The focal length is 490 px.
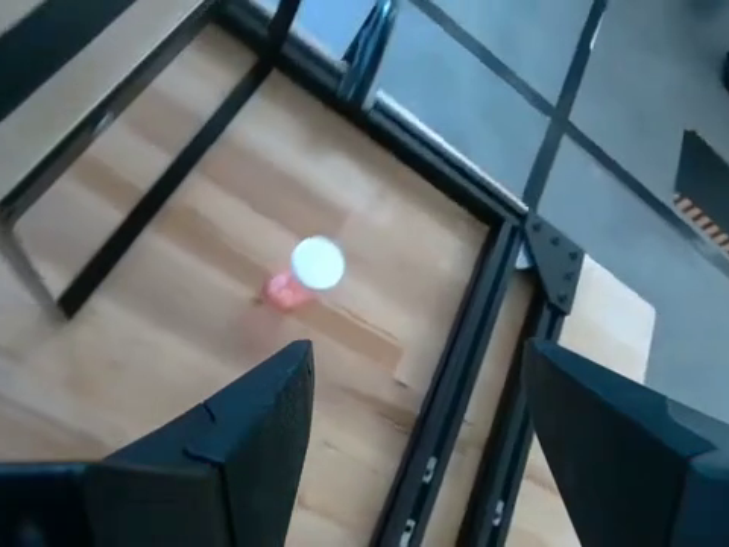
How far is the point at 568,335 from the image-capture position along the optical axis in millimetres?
391

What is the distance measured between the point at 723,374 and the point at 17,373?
230.5 centimetres

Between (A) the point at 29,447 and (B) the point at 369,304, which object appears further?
(B) the point at 369,304

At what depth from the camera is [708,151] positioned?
89.94 inches

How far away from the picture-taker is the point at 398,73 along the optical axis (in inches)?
60.01

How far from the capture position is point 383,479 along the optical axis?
0.297 metres

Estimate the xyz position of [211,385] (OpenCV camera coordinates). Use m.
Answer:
(-0.082, 0.060, 0.269)

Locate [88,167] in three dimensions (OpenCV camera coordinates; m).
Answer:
(-0.149, -0.057, 0.270)

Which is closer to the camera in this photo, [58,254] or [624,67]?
[58,254]

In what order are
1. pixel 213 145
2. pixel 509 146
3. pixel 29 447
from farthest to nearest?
pixel 509 146
pixel 213 145
pixel 29 447

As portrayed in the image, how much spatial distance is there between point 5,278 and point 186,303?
8.3 centimetres

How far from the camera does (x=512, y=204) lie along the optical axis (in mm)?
378

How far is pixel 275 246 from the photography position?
30.6 cm

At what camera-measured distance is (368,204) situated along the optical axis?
1.130 feet

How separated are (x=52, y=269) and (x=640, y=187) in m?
2.155

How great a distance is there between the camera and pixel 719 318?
1.965m

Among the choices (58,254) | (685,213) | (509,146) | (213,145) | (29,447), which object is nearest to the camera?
(29,447)

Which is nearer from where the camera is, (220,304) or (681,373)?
(220,304)

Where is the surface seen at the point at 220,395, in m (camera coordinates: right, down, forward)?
(-0.023, 0.019, 0.079)

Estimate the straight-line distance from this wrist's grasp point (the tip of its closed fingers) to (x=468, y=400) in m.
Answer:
0.221

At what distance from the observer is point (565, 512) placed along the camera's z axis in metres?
0.338

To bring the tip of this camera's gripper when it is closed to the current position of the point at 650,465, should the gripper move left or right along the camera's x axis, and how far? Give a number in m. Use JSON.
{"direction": "right", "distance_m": 0.023}

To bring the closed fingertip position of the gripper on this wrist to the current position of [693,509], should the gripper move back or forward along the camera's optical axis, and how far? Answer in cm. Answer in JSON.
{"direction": "back", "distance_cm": 5.3}

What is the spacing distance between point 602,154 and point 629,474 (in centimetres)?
209.2

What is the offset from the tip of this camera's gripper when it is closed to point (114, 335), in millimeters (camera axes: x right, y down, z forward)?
(-142, 13, 146)

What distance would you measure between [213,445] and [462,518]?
283mm

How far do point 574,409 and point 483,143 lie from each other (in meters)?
1.635
